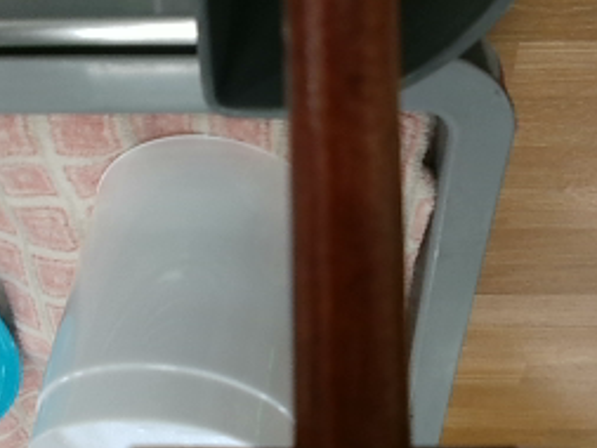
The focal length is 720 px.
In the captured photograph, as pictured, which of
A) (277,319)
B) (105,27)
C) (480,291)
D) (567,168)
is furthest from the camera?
(480,291)

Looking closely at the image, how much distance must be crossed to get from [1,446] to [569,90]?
30.7 cm

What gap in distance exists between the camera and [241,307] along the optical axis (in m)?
0.17

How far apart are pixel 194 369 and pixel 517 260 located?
26.7 cm

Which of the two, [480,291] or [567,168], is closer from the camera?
[567,168]

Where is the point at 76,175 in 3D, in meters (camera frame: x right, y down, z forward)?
(-0.065, -0.014, 0.213)

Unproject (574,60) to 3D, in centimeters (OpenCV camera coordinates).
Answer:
(11.3, -6.7, 29.8)

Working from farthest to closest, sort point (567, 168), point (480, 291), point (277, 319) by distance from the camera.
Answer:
point (480, 291) → point (567, 168) → point (277, 319)

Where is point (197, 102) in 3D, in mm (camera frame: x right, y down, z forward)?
(-24, -29, 170)

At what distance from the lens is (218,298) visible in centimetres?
17.2

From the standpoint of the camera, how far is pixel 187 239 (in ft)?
0.59

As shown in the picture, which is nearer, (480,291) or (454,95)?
(454,95)

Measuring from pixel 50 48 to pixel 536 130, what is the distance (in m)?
0.23

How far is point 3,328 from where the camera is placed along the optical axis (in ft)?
0.88

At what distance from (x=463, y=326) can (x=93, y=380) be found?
0.12 m

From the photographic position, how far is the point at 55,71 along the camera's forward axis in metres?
0.16

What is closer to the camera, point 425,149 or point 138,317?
point 138,317

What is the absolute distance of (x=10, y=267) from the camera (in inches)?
10.00

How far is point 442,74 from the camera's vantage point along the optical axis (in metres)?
0.16

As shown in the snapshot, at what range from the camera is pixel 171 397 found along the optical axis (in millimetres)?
155

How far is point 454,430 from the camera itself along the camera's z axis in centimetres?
51.3

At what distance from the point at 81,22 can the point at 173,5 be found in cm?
2.0

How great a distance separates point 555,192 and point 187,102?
235 mm
